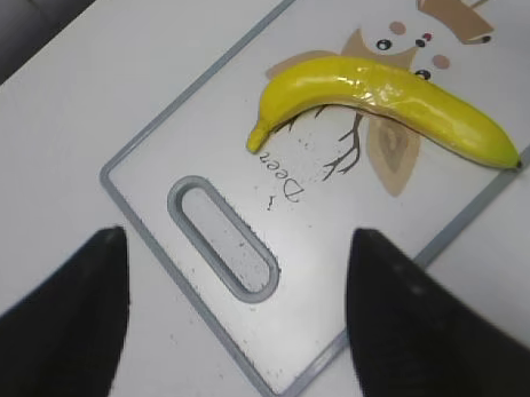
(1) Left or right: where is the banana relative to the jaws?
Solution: right
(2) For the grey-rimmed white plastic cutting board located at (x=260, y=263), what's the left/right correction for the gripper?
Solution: 0.022m right
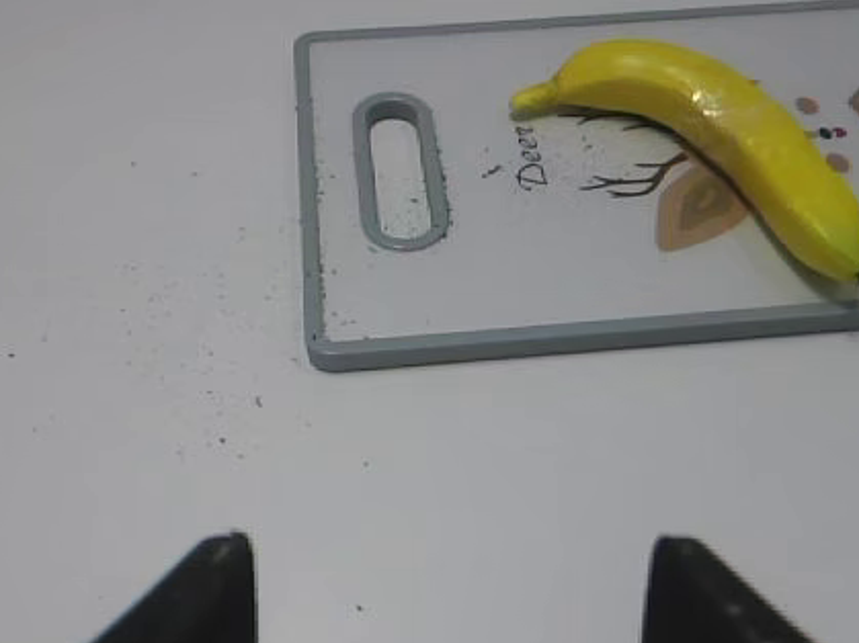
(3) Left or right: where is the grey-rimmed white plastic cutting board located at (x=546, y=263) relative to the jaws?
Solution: right
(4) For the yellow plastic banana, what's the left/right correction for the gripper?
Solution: 0.111m right
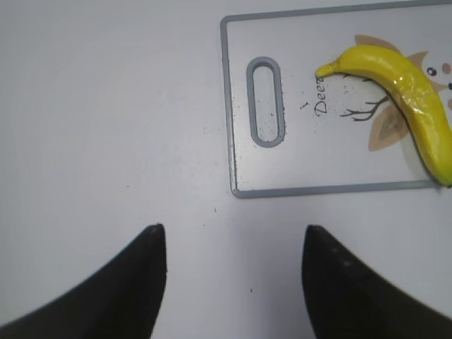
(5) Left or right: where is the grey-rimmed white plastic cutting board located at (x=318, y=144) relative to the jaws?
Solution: right
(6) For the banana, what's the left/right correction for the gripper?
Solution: 0.161m right
